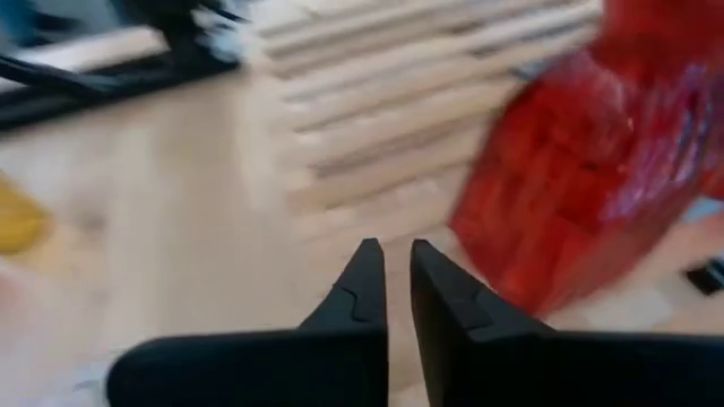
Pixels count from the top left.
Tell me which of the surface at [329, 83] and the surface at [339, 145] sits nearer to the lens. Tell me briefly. Looks like the surface at [339, 145].
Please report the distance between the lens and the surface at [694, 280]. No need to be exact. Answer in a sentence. The camera is 30 centimeters from the surface at [694, 280].
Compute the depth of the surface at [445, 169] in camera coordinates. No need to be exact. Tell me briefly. 18 centimeters from the camera.
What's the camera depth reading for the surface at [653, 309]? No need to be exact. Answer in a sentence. It's about 29 centimeters away.
